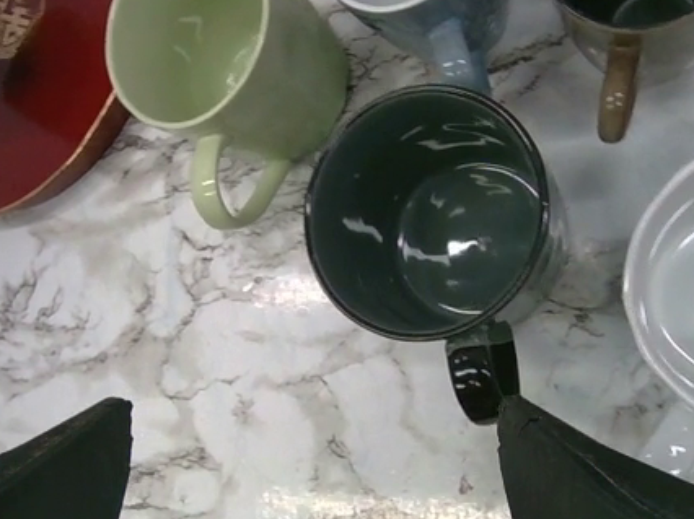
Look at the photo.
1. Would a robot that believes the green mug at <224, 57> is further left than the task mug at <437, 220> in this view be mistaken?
No
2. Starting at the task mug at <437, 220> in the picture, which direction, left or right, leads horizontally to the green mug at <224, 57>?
Left
